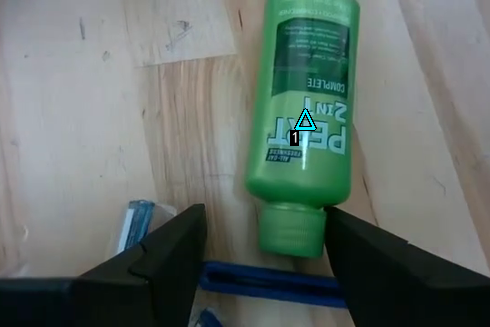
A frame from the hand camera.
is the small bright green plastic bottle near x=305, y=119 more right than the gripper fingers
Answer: Yes
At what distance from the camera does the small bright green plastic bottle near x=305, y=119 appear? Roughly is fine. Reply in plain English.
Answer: 10 cm, roughly.
